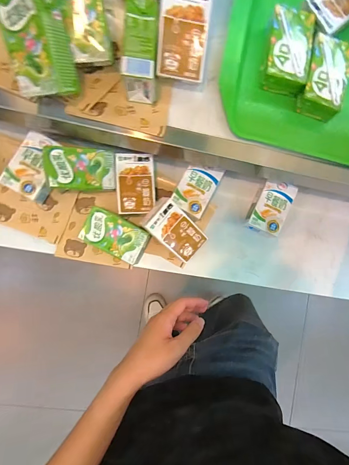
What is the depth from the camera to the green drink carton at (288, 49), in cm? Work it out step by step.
Edge pixels: (297, 8), (282, 94)
Real span across the line of sight ~ 13.5 cm
Span in the image = sqrt((297 - 282)**2 + (94 - 8)**2) = 87 px
Focal length ~ 290 px
Distance from the camera = focal length * real span / span in the image = 290 * 13.5 / 87 = 45.0 cm
